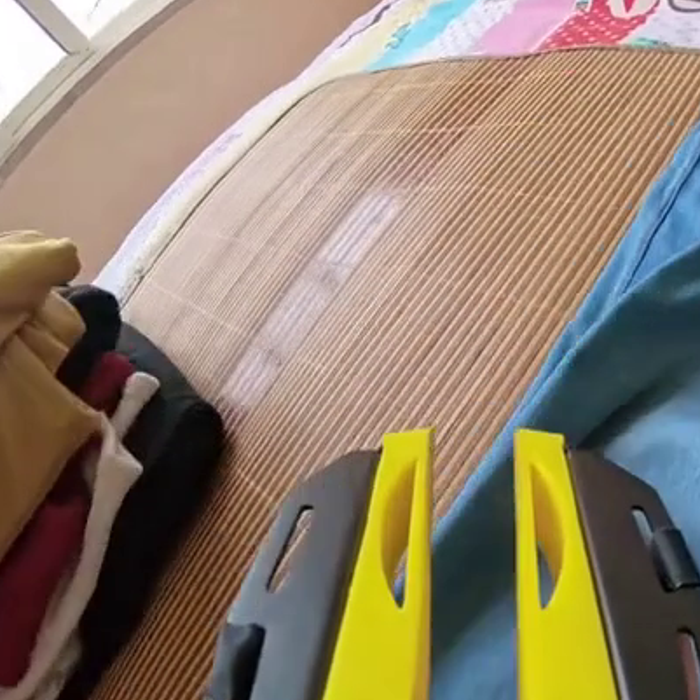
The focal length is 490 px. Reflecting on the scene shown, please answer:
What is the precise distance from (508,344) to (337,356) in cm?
11.8

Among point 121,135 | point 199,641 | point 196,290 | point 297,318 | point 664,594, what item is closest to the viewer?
point 664,594

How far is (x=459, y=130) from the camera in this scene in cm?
40.6

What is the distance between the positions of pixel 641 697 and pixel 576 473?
50mm

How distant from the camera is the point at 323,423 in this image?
0.980ft

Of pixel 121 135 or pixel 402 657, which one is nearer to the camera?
pixel 402 657

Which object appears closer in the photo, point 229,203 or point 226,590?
point 226,590

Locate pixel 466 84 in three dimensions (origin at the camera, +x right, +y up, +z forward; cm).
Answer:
(10.4, 27.3, 45.7)

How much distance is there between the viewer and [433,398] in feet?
0.855

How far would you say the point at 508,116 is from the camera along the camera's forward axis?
0.380m

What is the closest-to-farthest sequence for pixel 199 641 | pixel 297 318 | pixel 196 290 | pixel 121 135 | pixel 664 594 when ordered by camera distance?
1. pixel 664 594
2. pixel 199 641
3. pixel 297 318
4. pixel 196 290
5. pixel 121 135

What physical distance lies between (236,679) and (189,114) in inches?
51.60

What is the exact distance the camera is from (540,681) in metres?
0.053

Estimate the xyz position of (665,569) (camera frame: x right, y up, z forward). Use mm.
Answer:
(53, -36, 65)

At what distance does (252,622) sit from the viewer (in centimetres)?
7.1

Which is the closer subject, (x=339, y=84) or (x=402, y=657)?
(x=402, y=657)

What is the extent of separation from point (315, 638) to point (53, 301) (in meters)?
0.302

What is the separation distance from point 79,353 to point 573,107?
0.399 meters

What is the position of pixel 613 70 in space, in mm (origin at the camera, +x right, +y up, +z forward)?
(206, 253, 349)

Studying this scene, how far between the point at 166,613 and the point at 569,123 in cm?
45.6

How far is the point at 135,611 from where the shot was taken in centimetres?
30.3

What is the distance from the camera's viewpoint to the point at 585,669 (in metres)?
0.053

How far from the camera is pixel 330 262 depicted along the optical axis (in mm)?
392
